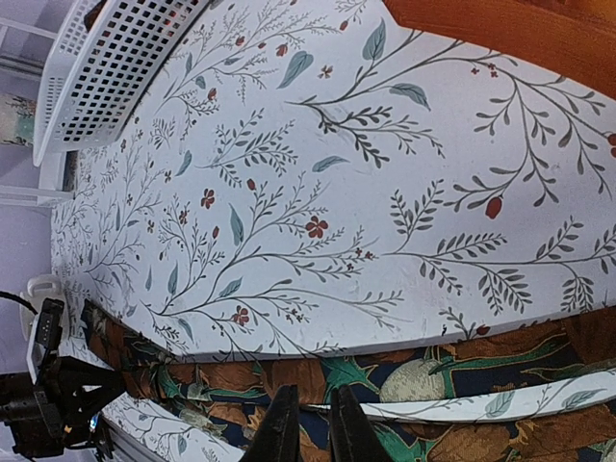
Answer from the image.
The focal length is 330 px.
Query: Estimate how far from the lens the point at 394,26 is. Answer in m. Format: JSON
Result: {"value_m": 0.174}
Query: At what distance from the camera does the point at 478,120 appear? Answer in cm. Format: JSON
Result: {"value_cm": 14.7}
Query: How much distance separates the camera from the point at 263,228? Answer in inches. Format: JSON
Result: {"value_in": 8.7}
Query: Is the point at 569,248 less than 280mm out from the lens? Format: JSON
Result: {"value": true}
